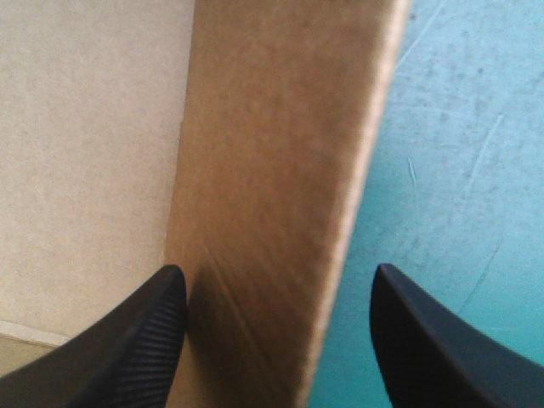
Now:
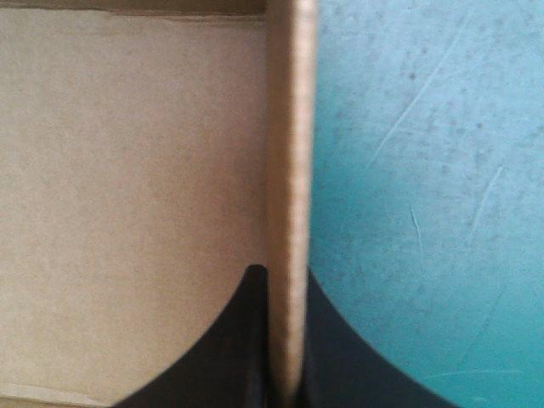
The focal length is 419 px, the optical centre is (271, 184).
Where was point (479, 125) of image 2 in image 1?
[480, 70]
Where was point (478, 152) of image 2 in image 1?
[478, 99]
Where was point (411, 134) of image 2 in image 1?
[410, 79]
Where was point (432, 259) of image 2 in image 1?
[428, 212]
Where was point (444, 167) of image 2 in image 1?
[443, 115]
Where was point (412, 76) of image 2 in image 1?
[413, 17]
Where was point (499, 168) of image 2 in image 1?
[499, 116]
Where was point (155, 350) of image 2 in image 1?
hidden
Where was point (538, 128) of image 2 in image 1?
[540, 74]
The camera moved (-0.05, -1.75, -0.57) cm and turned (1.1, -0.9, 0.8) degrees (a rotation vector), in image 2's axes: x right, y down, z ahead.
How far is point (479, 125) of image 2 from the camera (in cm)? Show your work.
In image 1: (480, 70)
Lens distortion: small
With the camera's turn undone = (480, 70) rotated by (-1.1, 0.9, -0.8) degrees = (486, 75)
Shift in y = 75 − 125 = -50 px
Pixels from centre = 75 − 184 = -109 px
Depth = (focal length × move down − pixels from centre × move ahead) ÷ shift = (419 × (-1.75) − (-109) × (-0.57)) ÷ (-50) = (-733.25 − 62.13) ÷ (-50) = -795.38 ÷ (-50) = 15.9 cm
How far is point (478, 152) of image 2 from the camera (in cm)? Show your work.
In image 1: (478, 99)
Lens distortion: small
With the camera's turn undone = (478, 99) rotated by (-1.1, 0.9, -0.8) degrees = (484, 104)
Shift in y = 104 − 152 = -48 px
Pixels from centre = 104 − 184 = -80 px
Depth = (focal length × move down − pixels from centre × move ahead) ÷ shift = (419 × (-1.75) − (-80) × (-0.57)) ÷ (-48) = (-733.25 − 45.6) ÷ (-48) = -778.85 ÷ (-48) = 16.2 cm
